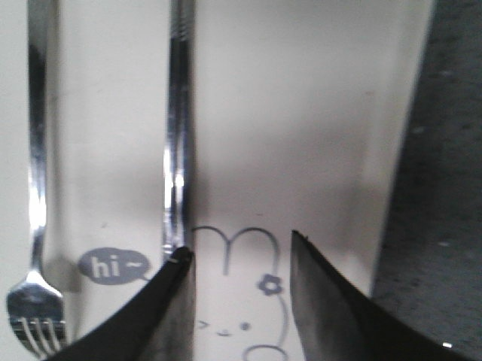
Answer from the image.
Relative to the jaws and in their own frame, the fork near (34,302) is 9 centimetres to the left, 3 centimetres down and 3 centimetres forward.
